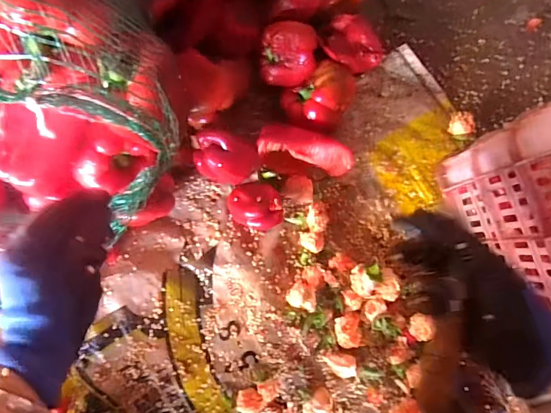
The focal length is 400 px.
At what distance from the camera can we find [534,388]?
30.7 centimetres

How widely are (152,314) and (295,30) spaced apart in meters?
0.433

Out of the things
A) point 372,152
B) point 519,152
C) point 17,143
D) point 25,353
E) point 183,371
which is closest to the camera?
point 25,353

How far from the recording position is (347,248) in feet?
1.924

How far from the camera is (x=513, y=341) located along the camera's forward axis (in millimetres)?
320

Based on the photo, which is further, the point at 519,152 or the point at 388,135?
the point at 388,135

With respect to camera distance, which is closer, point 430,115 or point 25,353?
point 25,353

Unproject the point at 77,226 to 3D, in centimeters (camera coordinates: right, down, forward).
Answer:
(-15.0, 1.5, 29.4)

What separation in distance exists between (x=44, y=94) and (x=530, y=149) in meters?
0.442

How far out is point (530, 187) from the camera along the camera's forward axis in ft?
1.386

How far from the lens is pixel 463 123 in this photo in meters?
0.587

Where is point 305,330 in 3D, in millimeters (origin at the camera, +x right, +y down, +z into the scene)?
(41, 171, 551)

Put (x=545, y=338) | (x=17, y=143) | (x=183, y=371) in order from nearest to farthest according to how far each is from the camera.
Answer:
(x=545, y=338) → (x=17, y=143) → (x=183, y=371)

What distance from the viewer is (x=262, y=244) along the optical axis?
56.3cm

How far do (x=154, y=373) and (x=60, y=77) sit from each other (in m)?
0.416

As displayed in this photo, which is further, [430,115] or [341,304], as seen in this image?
[430,115]

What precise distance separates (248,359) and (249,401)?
0.051 m

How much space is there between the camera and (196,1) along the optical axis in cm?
52.2

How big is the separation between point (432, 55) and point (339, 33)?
171 mm

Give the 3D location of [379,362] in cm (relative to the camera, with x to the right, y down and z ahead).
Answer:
(14.3, 21.5, 55.6)

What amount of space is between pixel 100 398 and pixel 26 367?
1.100ft

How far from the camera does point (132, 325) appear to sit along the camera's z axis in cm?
53.9

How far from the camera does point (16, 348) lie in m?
0.252
